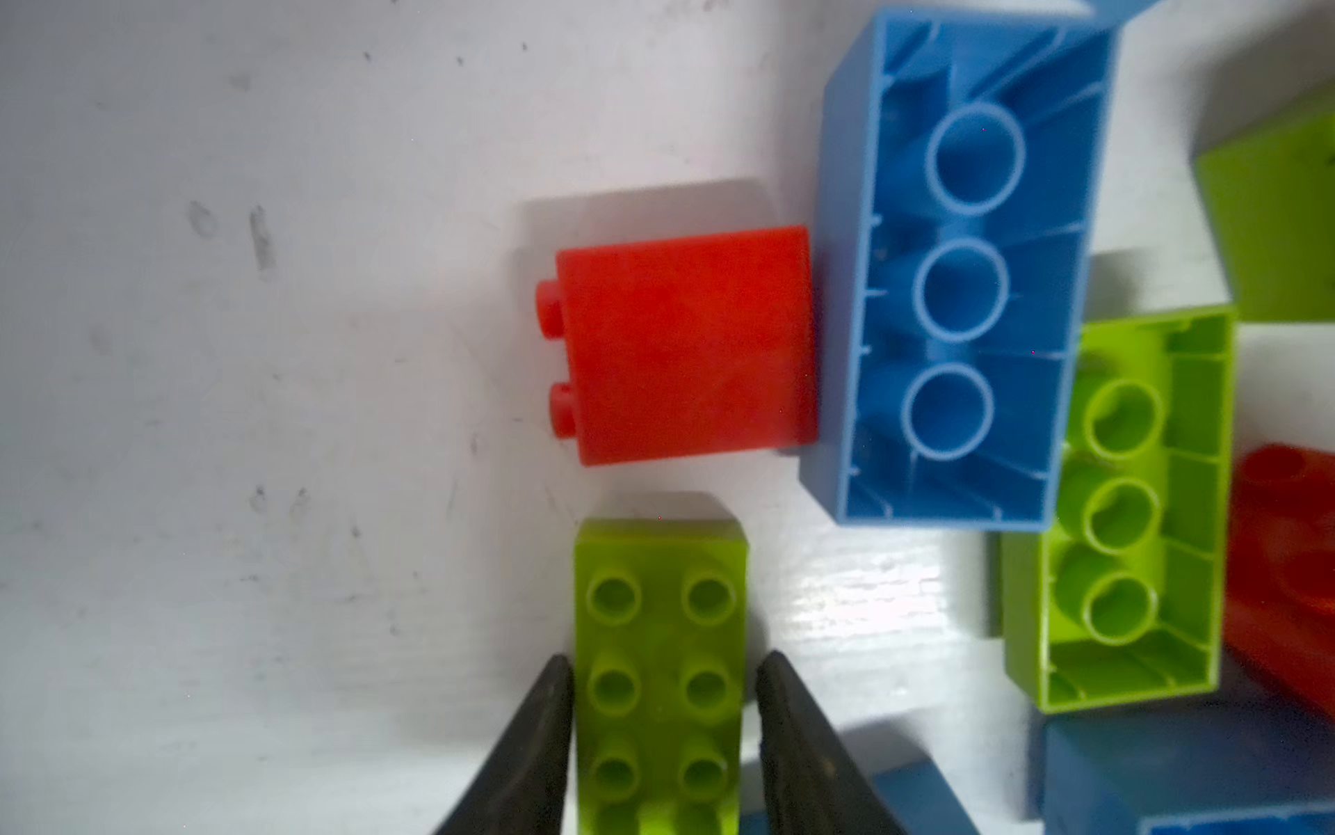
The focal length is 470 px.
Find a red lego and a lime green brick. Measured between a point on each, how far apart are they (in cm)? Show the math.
Red lego: pixel (683, 320), depth ≈ 7.3 cm
Lime green brick: pixel (660, 575), depth ≈ 8.3 cm
Difference across the image ≈ 4.1 cm
Depth difference = 8.3 - 7.3 = 1.0 cm
Total distance = √(difference across the image² + depth difference²) = √(4.1² + 1.0²) = 4.2 cm
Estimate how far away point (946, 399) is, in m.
0.07
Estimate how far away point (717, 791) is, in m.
0.09
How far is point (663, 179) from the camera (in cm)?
8.3
